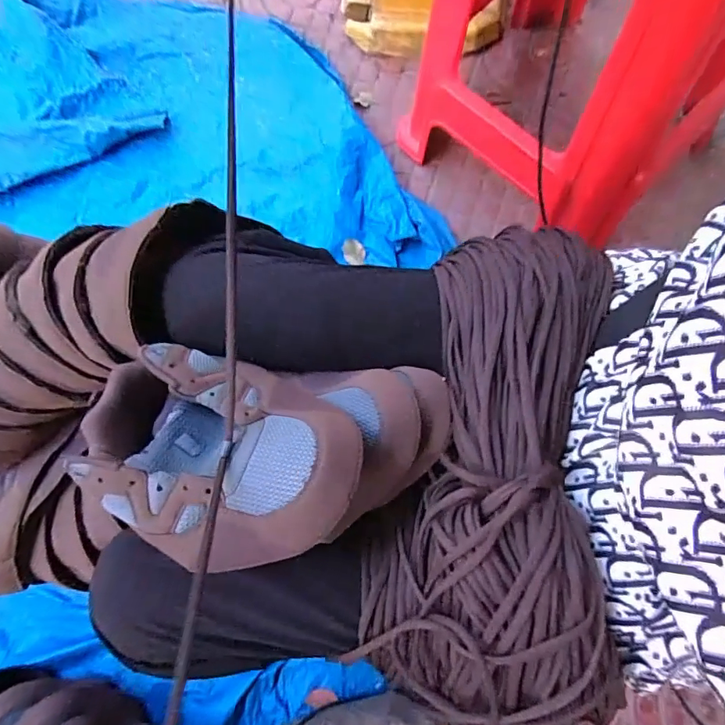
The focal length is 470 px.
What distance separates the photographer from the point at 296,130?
83.1 centimetres

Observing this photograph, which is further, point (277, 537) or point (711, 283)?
point (277, 537)

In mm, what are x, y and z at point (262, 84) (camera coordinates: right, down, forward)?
(-173, -481, 842)

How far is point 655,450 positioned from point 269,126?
81.9 cm

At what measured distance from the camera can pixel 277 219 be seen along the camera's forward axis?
82.4 centimetres

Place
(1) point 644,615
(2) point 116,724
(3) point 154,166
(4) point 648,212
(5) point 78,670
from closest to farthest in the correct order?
(1) point 644,615 → (2) point 116,724 → (5) point 78,670 → (4) point 648,212 → (3) point 154,166

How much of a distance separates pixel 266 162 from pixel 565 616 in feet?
2.62

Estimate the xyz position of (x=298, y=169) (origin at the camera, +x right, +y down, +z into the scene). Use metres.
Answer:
(-0.107, -0.327, 0.819)

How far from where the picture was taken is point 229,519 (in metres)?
0.29

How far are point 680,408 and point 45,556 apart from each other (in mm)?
495

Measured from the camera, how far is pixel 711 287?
0.19 metres

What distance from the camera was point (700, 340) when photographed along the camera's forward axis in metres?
0.19

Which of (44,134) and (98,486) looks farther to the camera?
(44,134)

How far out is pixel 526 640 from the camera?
0.26 metres

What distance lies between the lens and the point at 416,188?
0.82 m

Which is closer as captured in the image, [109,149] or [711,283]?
[711,283]

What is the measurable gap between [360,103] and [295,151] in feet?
0.55

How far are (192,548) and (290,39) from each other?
912 millimetres

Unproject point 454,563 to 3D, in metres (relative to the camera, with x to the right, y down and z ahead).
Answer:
(0.057, 0.126, 0.286)

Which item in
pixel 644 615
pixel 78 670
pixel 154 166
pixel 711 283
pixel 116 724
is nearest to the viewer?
pixel 711 283

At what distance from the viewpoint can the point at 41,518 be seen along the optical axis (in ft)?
1.36

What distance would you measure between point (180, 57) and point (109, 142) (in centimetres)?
21.4

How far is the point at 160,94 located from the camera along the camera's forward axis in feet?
2.94
